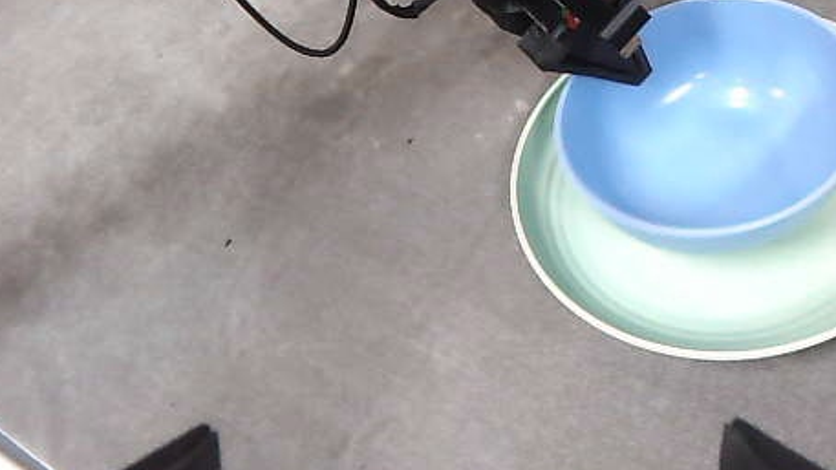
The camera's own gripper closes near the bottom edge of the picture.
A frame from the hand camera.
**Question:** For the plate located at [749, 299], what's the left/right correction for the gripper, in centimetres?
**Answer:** Something like 12.8 centimetres to the right.

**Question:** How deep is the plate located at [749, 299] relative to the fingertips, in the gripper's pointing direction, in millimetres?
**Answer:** Estimated 242 millimetres.

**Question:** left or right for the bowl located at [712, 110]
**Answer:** Right for the bowl located at [712, 110].

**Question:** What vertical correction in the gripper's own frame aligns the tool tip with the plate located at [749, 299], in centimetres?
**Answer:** The gripper should go 8.6 centimetres down.

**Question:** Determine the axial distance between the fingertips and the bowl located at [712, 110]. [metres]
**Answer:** Around 0.325 metres forward.

